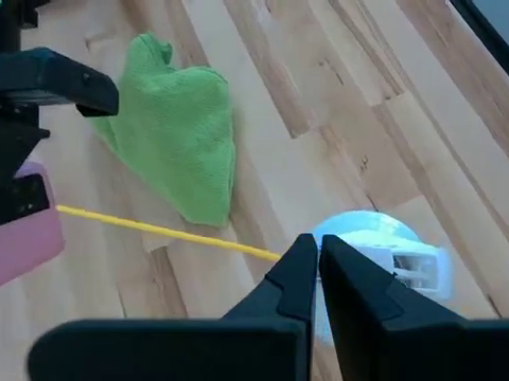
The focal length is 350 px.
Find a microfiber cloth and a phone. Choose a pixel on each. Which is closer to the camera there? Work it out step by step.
Microfiber cloth: pixel (168, 133), depth ≈ 30.6 cm
Phone: pixel (19, 243), depth ≈ 22.5 cm
Depths: 22.5 < 30.6
Answer: phone
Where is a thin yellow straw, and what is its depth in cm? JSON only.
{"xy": [264, 254], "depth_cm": 32.2}
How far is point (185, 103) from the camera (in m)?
0.305
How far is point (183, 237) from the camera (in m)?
0.335
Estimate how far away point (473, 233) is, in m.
0.306
